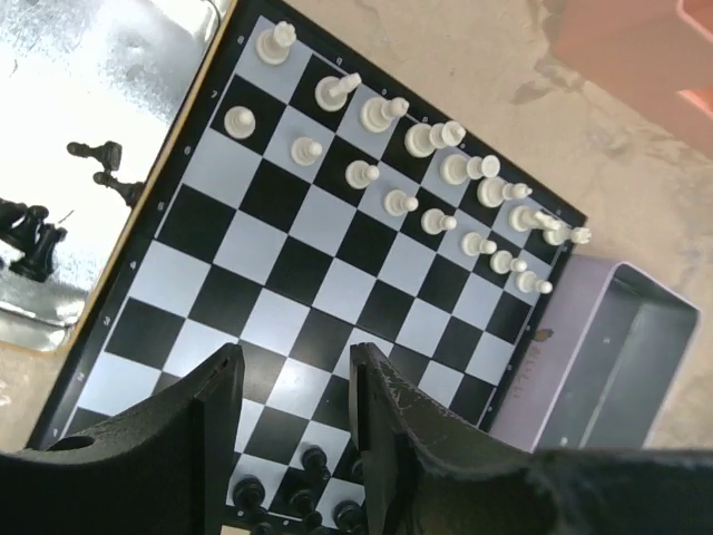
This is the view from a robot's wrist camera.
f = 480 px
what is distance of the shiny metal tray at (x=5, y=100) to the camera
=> Around 8in.
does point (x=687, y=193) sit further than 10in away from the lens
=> Yep.
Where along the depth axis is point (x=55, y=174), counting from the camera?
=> Around 9in.
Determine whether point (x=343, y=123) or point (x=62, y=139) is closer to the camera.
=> Point (x=62, y=139).
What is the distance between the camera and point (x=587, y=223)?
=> Around 15in.
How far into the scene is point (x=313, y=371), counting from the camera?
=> Around 11in.
